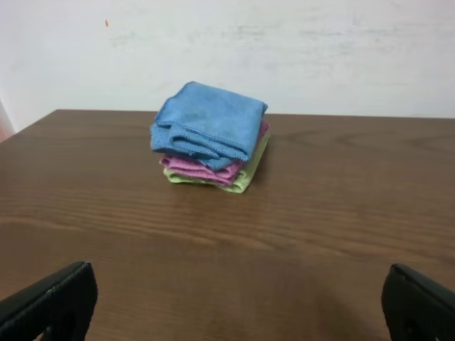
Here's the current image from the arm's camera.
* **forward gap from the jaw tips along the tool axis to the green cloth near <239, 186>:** 27.9 centimetres
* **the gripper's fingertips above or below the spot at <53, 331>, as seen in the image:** above
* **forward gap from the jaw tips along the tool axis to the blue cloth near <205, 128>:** 28.7 centimetres
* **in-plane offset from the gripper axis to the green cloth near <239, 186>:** 0.4 centimetres right and 12.5 centimetres down
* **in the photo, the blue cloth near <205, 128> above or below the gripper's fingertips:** above
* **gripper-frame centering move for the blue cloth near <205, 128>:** 3.7 centimetres left and 5.1 centimetres down
